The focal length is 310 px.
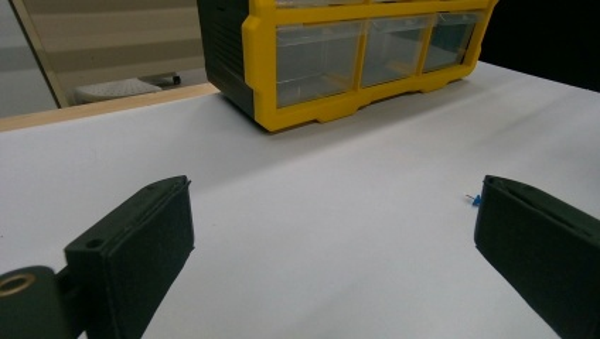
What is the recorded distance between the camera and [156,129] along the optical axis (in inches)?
13.13

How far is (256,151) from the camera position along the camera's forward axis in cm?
30.3

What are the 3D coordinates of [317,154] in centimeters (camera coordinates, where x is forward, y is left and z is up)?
(30.3, -1.7, 1.5)

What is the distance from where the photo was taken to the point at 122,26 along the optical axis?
1013mm

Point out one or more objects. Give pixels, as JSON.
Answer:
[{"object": "pin", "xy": [474, 199]}]

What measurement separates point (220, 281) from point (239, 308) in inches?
0.87

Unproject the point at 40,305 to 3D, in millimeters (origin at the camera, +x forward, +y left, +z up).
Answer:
(46, 39, -21)

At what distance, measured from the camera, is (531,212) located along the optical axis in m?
0.069

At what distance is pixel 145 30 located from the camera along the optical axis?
105.7cm

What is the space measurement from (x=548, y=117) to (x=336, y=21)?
30.6 centimetres

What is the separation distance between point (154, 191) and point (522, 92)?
552 millimetres

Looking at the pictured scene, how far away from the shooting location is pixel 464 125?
0.366 metres

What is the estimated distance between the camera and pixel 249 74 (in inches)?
10.96

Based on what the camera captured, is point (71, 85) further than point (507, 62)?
Yes

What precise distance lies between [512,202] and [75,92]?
4.233 feet

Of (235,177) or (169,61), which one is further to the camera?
(169,61)

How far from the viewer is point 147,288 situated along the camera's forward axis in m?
0.067

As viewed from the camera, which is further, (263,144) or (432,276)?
(263,144)
